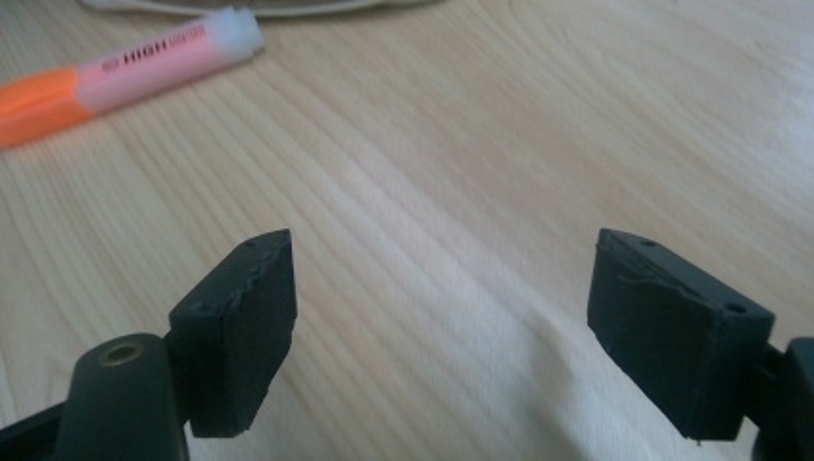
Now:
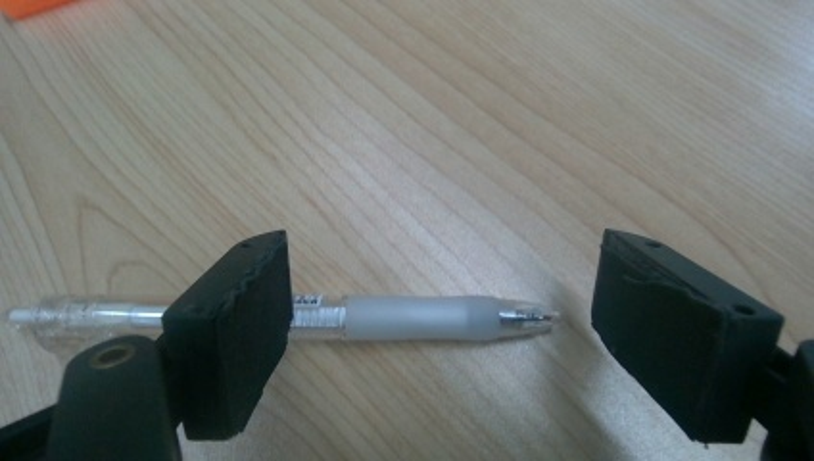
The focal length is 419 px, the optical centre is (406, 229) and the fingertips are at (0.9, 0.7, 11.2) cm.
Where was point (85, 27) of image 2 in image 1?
[71, 156]
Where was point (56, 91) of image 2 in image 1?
[38, 231]
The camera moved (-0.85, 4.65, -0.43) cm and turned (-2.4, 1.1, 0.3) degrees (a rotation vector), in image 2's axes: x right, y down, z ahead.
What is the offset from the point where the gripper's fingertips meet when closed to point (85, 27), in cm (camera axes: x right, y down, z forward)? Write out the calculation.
Same point in image 1: (71, 156)
Lens distortion: small
Corrected for the turn = (71, 156) rotated by (2.4, -1.1, -0.3) degrees = (54, 138)
Parallax in y = 138 - 27 = 111 px
Pixels from centre = 138 - 229 = -91 px
Depth = (focal length * move down - pixels from centre * move ahead) / parallax = (419 * 4.65 - (-91) * (-0.43)) / 111 = (1948.35 - 39.13) / 111 = 1909.22 / 111 = 17.2 cm
Right of the camera: about -13.3 cm
Down from the camera: about -8.4 cm
Offset = (right, down, depth) - fingertips = (-13.3, -8.4, 17.2) - (0.9, 0.7, 11.2) = (-14.2, -9.1, 6.0) cm
Is that point where the fingertips would close? no
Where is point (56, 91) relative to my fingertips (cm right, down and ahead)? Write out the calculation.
Same point in image 1: (38, 231)
Lens distortion: small
Corrected for the turn = (38, 231) rotated by (2.4, -1.1, -0.3) degrees = (23, 215)
Parallax in y = 215 - 91 = 124 px
Pixels from centre = 215 - 229 = -14 px
Depth = (focal length * move down - pixels from centre * move ahead) / parallax = (419 * 4.65 - (-14) * (-0.43)) / 124 = (1948.35 - 6.02) / 124 = 1942.33 / 124 = 15.7 cm
Right of the camera: about -13.3 cm
Down from the camera: about -5.2 cm
Offset = (right, down, depth) - fingertips = (-13.3, -5.2, 15.7) - (0.9, 0.7, 11.2) = (-14.2, -5.9, 4.5) cm
Is that point where the fingertips would close? no
